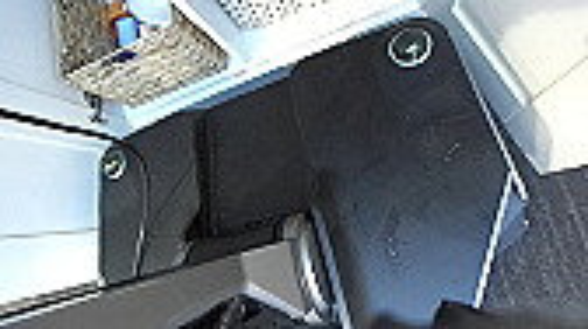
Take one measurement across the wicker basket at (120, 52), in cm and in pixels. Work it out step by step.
Real size ≈ 35.6 cm
Opposite edges: (61, 52), (222, 52)
Size in pixels = 222 - 61 = 161 px
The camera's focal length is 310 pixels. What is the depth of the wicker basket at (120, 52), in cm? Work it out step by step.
Distance = focal length × real size / size in pixels = 310 × 35.6 / 161 = 68.5 cm
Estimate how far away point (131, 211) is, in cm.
53.7
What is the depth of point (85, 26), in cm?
72.9
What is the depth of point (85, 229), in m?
0.637
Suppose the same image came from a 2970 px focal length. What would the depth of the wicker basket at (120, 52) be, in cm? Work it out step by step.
Distance = focal length × real size / size in pixels = 2970 × 35.6 / 161 = 656.7 cm
